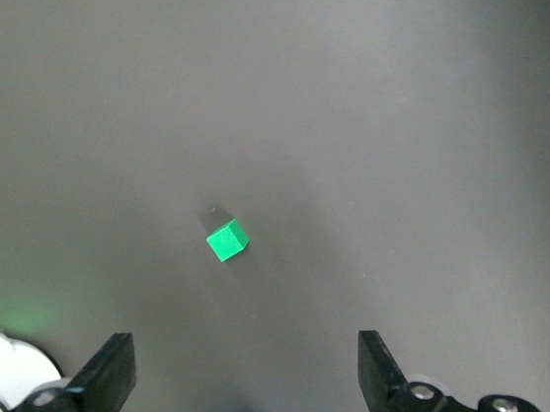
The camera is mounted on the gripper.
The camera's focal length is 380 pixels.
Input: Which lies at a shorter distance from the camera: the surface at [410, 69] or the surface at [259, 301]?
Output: The surface at [410, 69]
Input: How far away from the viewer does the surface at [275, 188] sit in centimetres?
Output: 49.4 cm
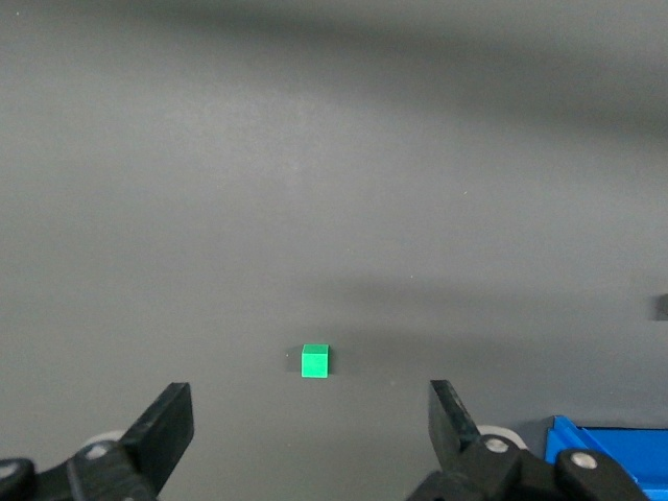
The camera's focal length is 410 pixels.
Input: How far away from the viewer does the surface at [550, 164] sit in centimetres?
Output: 54.7 cm
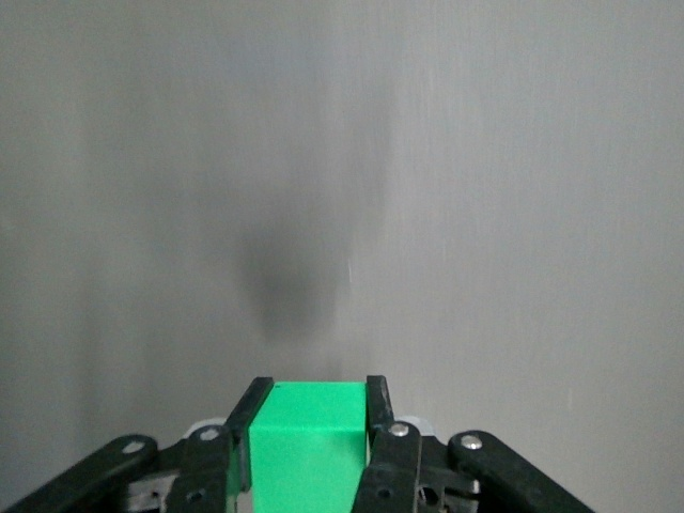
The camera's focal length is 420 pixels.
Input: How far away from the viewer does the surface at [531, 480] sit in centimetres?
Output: 9.3 cm
